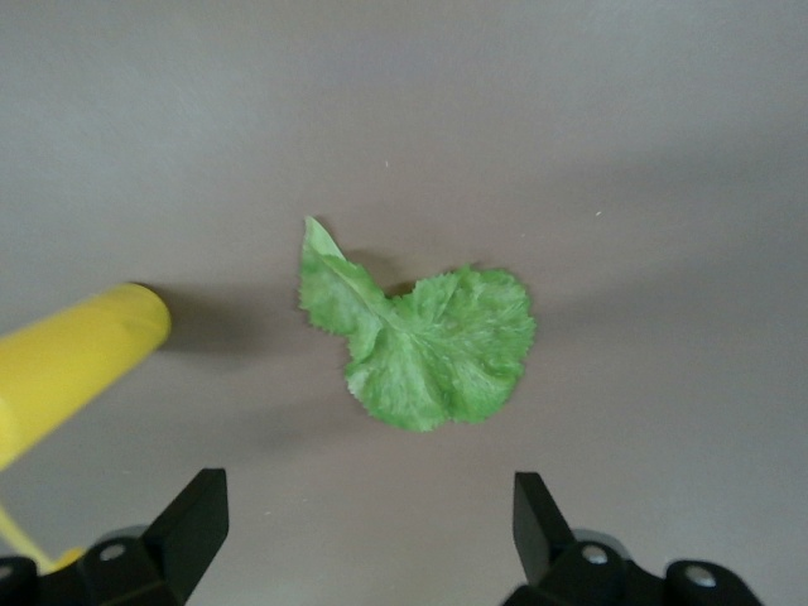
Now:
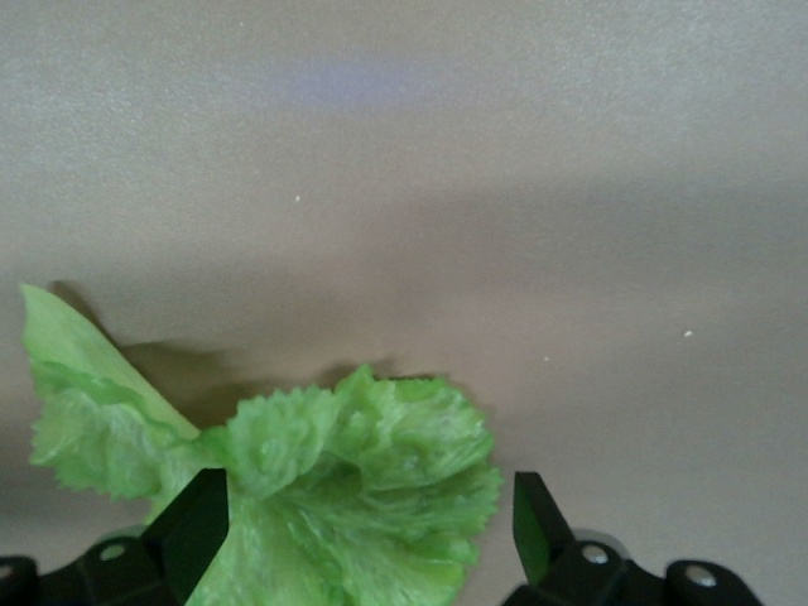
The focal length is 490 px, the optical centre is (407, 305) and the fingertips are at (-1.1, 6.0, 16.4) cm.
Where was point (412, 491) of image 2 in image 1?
[489, 330]
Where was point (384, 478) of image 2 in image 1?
[474, 322]
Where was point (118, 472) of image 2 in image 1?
[337, 318]
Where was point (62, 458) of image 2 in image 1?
[312, 308]
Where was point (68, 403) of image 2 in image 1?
[315, 280]
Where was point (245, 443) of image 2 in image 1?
[417, 301]
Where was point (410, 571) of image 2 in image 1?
[488, 376]
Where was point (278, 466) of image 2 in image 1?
[427, 314]
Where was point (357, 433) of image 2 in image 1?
[460, 299]
